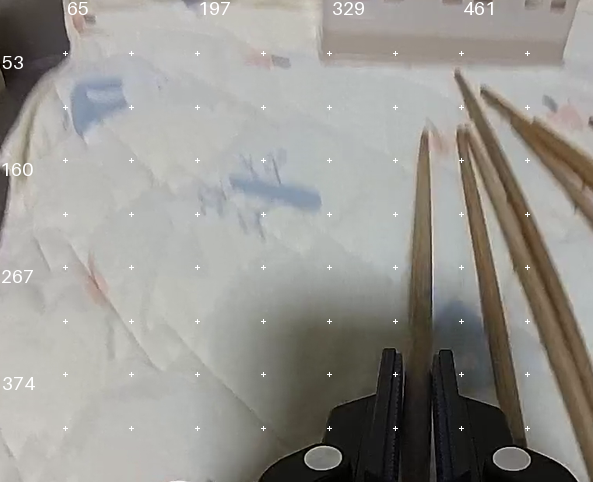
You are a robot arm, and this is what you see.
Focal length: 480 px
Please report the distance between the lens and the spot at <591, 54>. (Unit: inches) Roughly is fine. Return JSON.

{"value_in": 13}

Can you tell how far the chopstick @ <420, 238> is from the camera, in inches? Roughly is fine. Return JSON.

{"value_in": 8}

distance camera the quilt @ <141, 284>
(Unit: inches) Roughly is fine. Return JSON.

{"value_in": 8}

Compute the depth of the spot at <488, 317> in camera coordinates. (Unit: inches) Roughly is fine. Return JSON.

{"value_in": 7}

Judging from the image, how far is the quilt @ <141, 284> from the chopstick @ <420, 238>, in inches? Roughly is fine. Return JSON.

{"value_in": 5}

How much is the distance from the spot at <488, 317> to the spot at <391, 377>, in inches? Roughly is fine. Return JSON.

{"value_in": 3}

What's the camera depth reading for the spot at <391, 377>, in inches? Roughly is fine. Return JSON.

{"value_in": 4}

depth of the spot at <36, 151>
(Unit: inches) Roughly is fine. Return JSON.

{"value_in": 10}

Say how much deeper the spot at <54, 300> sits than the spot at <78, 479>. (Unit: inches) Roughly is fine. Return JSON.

{"value_in": 2}

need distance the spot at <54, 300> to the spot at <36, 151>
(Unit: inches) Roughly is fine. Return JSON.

{"value_in": 5}

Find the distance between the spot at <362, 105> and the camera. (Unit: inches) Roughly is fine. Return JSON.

{"value_in": 11}

